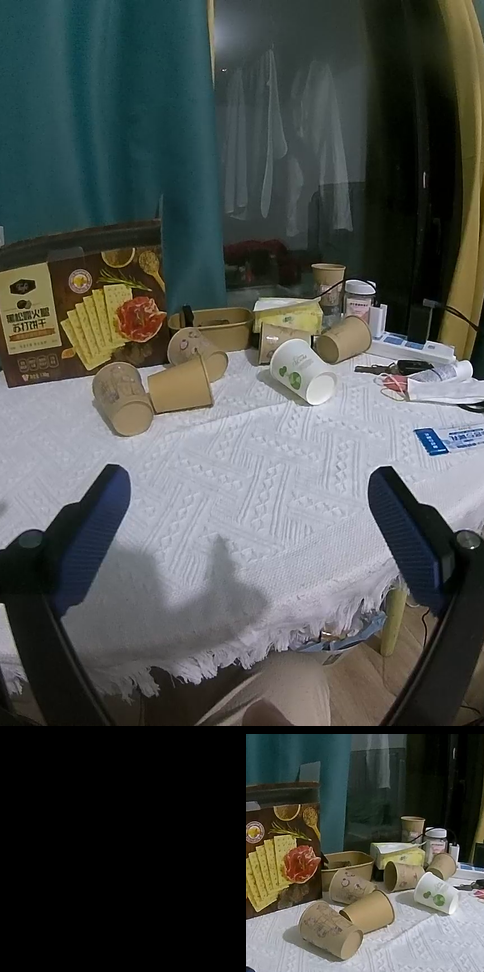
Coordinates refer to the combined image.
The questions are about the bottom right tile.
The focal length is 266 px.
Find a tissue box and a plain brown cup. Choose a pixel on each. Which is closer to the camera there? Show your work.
Tissue box: pixel (400, 854), depth ≈ 66.4 cm
Plain brown cup: pixel (369, 911), depth ≈ 45.4 cm
Comparison: 45.4 < 66.4
Closer: plain brown cup
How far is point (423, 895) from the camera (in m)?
0.544
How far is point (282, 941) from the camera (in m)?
0.439
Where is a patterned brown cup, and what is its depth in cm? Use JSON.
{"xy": [331, 930], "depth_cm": 38.8}
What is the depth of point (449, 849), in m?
0.756
